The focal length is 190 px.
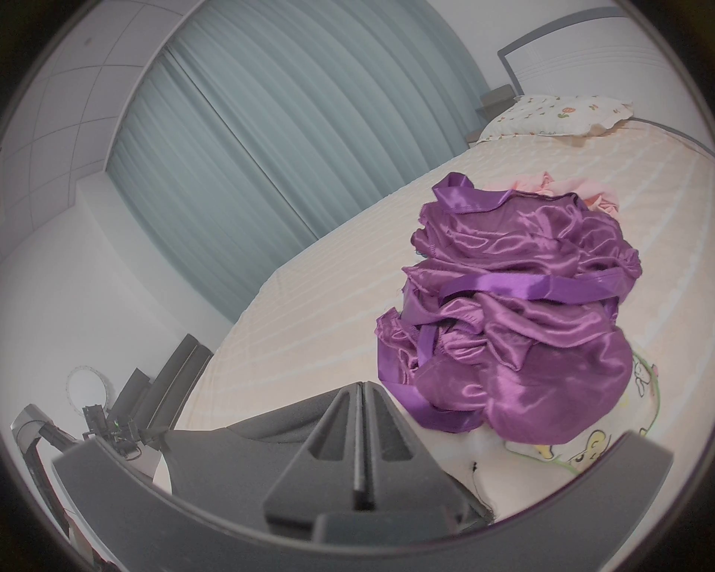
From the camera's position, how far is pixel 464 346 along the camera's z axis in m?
0.126

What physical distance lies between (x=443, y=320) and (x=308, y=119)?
1472 millimetres

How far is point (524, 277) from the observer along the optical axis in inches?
4.26

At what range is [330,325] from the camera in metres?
0.381

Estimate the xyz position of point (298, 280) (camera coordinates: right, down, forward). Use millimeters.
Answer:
(-240, -21, 767)

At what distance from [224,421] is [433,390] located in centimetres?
47.6

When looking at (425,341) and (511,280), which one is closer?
(511,280)

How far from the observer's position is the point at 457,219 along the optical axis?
8.71 inches

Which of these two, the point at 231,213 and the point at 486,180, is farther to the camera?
the point at 231,213

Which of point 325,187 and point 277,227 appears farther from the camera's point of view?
point 277,227

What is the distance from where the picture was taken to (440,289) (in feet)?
0.573

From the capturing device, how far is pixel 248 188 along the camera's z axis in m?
1.286

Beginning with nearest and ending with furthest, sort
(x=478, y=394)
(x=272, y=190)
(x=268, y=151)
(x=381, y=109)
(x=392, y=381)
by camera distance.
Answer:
(x=478, y=394)
(x=392, y=381)
(x=381, y=109)
(x=268, y=151)
(x=272, y=190)

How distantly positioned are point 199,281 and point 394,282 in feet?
7.747

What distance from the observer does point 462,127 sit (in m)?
1.019

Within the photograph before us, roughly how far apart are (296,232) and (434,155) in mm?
1176

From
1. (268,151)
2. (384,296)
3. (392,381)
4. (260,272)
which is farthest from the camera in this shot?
(260,272)

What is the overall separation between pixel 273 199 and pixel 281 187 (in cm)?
11.5

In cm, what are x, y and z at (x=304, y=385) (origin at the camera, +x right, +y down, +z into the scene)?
(-8.7, 16.4, 29.1)

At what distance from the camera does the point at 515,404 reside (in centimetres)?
7.6

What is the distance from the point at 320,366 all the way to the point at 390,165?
1.323 meters

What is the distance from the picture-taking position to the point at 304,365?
33.3 centimetres

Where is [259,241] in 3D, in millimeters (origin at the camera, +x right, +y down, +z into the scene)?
(-849, -389, 1540)
